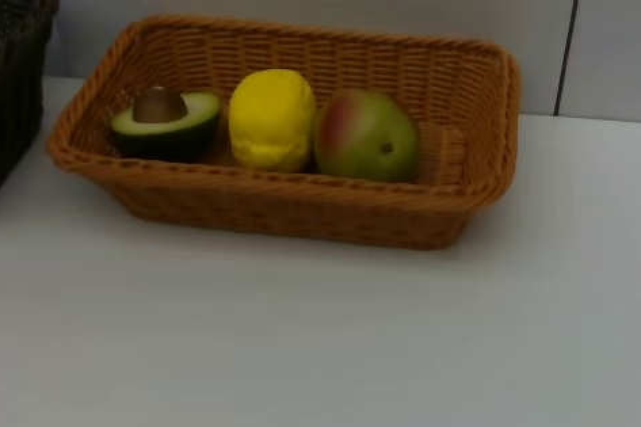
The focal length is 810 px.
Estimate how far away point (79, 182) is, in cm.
58.0
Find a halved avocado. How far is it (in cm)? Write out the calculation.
Location: (178, 141)
Edge pixels: (111, 127), (217, 127)
Size in pixels = 217 − 111 = 106 px
Actual size ≈ 6.8 cm
Distance = focal length × actual size ÷ size in pixels = 810 × 6.8 ÷ 106 = 52.0 cm
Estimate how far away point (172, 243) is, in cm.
53.6
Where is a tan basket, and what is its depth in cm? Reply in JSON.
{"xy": [457, 84], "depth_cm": 60.3}
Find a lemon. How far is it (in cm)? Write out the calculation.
Location: (274, 100)
Edge pixels: (229, 120), (313, 120)
Size in pixels = 313 − 229 = 84 px
Actual size ≈ 5.3 cm
Distance = focal length × actual size ÷ size in pixels = 810 × 5.3 ÷ 84 = 51.1 cm
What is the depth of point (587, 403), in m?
0.445
